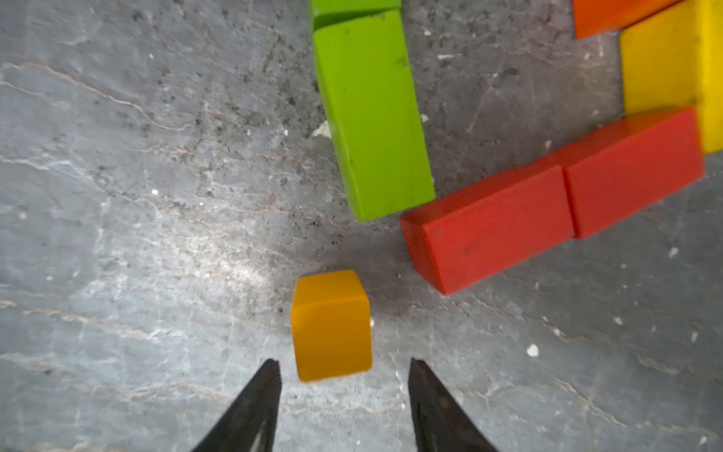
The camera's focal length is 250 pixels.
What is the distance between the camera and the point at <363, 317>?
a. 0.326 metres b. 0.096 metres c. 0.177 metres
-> b
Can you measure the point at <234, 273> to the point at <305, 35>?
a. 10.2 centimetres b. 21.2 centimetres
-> a
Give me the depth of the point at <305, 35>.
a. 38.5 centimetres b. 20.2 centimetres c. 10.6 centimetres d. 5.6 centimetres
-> c
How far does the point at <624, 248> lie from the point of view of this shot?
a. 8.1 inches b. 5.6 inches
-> b
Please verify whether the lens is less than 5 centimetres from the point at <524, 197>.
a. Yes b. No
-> b
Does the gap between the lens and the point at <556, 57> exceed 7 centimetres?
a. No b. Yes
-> b
